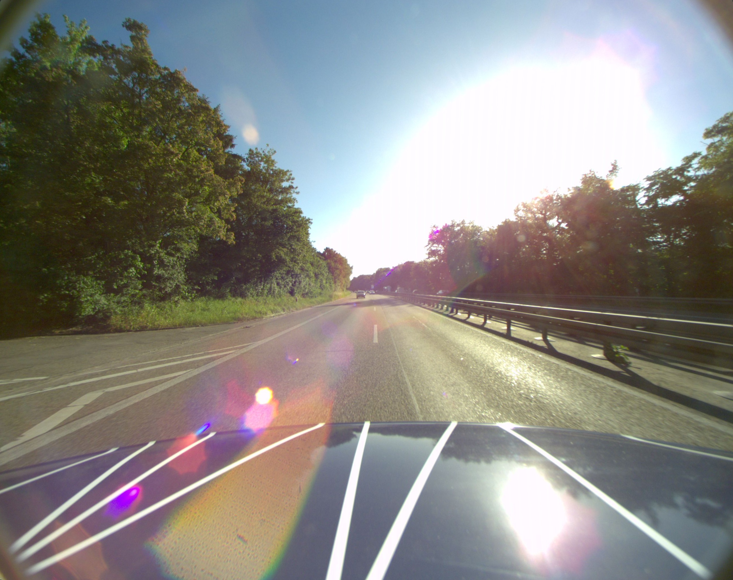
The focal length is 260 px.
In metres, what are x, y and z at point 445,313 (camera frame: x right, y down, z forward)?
(4.89, 1.32, 16.22)

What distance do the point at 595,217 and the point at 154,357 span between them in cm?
3146

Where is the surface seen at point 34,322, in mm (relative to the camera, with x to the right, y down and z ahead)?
(-11707, 1050, 9025)

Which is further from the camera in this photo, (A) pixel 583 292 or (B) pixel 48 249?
(A) pixel 583 292

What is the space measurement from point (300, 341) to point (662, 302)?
22.7 m

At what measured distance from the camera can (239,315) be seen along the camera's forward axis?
49.0ft

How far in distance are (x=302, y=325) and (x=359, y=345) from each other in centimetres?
609

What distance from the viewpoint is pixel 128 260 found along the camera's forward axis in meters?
10.7

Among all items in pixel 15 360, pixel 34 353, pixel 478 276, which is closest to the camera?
pixel 15 360

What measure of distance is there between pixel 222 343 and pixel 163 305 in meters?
6.58

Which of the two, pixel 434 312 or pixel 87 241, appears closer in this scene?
pixel 87 241

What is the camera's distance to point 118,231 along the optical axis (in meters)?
11.6

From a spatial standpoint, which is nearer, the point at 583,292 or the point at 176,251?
the point at 176,251

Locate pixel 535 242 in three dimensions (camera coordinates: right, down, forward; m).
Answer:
(22.97, -6.85, 35.33)

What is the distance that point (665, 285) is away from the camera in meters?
20.2

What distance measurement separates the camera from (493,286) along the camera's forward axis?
44387 mm

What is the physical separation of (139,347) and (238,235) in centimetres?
1520

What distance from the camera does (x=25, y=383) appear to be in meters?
5.30

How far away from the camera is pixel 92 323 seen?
32.2ft

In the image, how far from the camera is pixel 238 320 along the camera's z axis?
561 inches

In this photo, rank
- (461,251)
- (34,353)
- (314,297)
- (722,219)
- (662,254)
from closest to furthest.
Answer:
1. (34,353)
2. (722,219)
3. (662,254)
4. (314,297)
5. (461,251)

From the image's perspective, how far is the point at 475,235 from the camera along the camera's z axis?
62.0 meters

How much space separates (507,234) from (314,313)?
1289 inches
